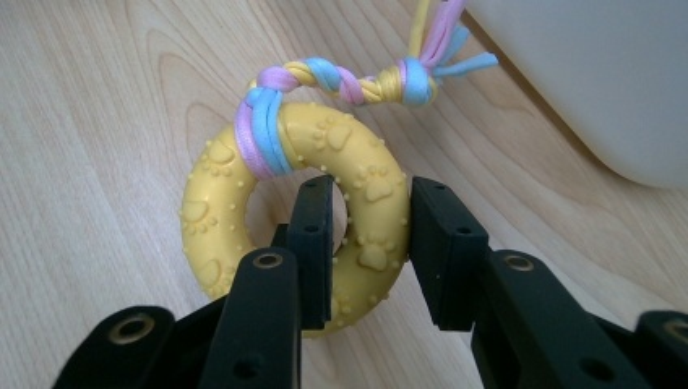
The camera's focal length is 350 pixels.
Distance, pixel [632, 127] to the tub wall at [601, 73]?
About 2.2 cm.
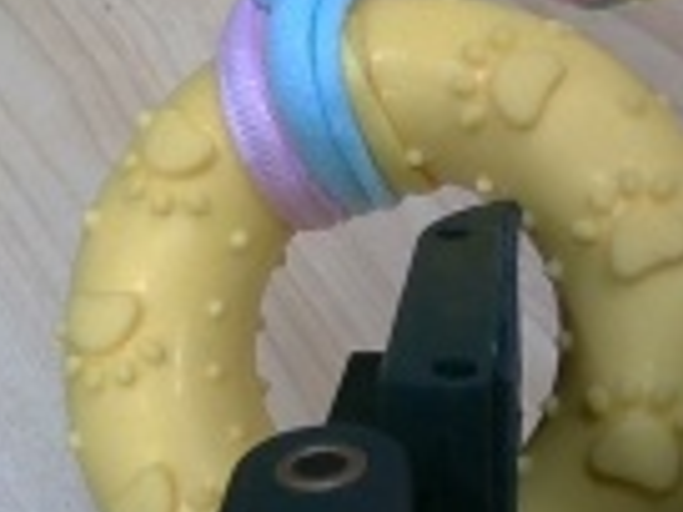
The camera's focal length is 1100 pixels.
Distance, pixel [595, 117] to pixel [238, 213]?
About 3.4 cm.
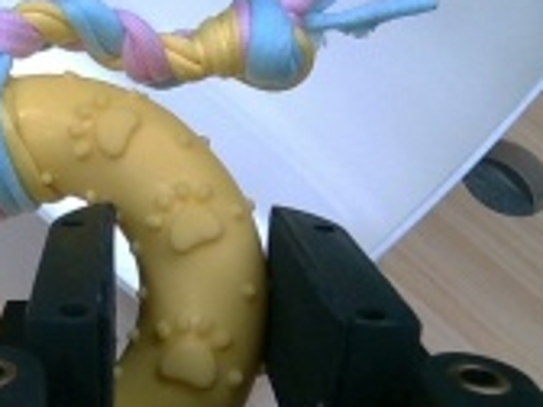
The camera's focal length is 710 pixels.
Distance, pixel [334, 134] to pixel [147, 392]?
About 26.6 cm.
